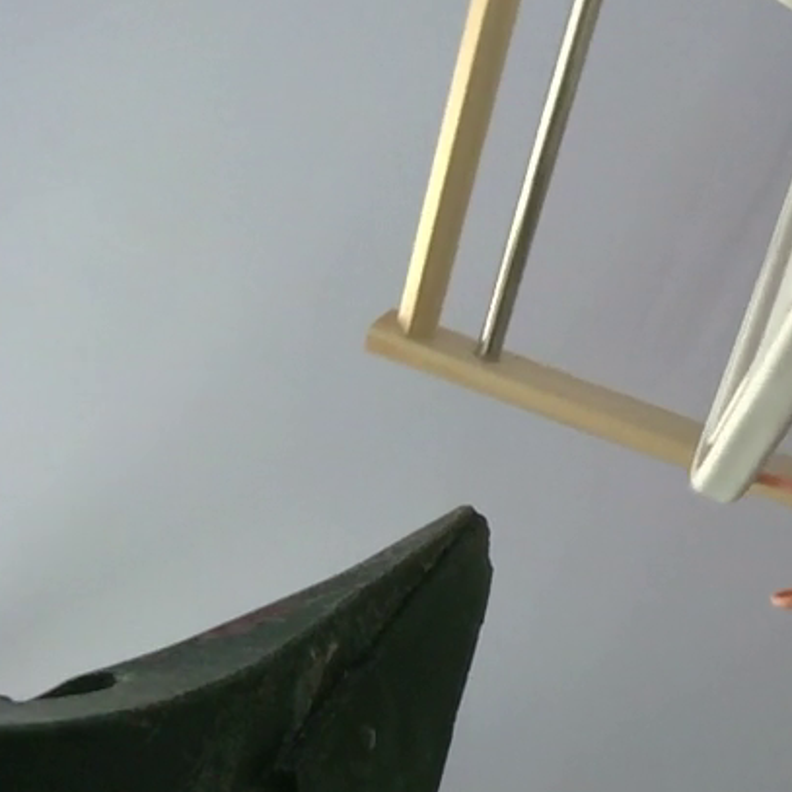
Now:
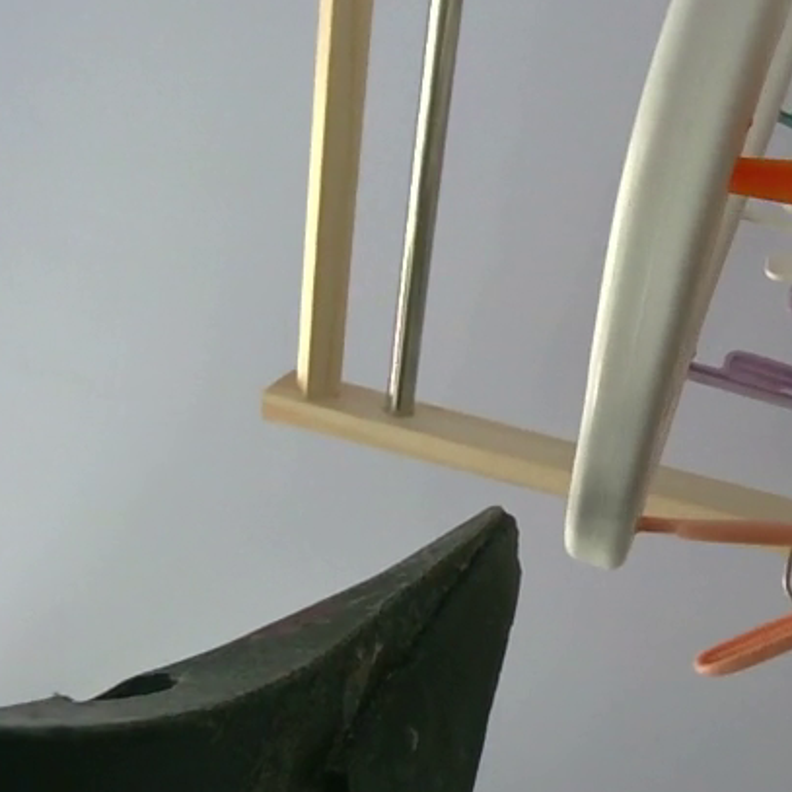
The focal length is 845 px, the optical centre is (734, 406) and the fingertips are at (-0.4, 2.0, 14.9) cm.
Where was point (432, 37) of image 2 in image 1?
[573, 30]
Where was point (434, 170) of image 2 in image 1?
[552, 150]
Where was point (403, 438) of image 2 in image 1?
[493, 382]
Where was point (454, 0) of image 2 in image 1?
out of view
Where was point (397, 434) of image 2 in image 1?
[488, 378]
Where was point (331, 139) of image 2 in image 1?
[469, 112]
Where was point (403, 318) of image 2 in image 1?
[505, 274]
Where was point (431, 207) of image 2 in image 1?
[544, 182]
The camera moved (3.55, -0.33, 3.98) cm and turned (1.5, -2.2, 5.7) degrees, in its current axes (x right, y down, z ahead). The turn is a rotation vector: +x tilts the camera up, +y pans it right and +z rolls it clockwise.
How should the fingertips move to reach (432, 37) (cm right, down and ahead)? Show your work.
Match in image 1: (573, 30)
Lens distortion: small
Without the rotation = (573, 30) rotated by (-1.5, 2.2, -5.7) degrees = (573, 75)
Shift in x = 573 - 432 = 141 px
Pixels from centre = 573 - 734 = -161 px
Depth = (focal length * move right - pixels from centre * move ahead) / shift = (845 * 3.55 - (-161) * 3.98) / 141 = (2999.75 - (-640.78)) / 141 = 3640.53 / 141 = 25.8 cm
Right of the camera ~ -9.3 cm
Down from the camera ~ -11.4 cm
Offset = (right, down, depth) - fingertips = (-9.3, -11.4, 25.8) - (-0.4, 2.0, 14.9) = (-8.9, -13.4, 10.9) cm
Would the fingertips close on that exact spot? no
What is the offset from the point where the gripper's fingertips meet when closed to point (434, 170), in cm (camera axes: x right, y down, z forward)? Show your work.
Match in image 1: (552, 150)
Lens distortion: small
Without the rotation = (552, 150) rotated by (-1.5, 2.2, -5.7) degrees = (564, 193)
Shift in x = 564 - 434 = 130 px
Pixels from centre = 564 - 734 = -170 px
Depth = (focal length * move right - pixels from centre * move ahead) / shift = (845 * 3.55 - (-170) * 3.98) / 130 = (2999.75 - (-676.6)) / 130 = 3676.35 / 130 = 28.3 cm
Right of the camera = (x - centre x) * depth / focal length = (434 - 734) * 28.3 / 845 = -10.0 cm
Down from the camera = (y - centre y) * depth / focal length = (170 - 406) * 28.3 / 845 = -7.9 cm
Offset = (right, down, depth) - fingertips = (-10.0, -7.9, 28.3) - (-0.4, 2.0, 14.9) = (-9.6, -9.9, 13.4) cm
Would the fingertips close on that exact spot? no
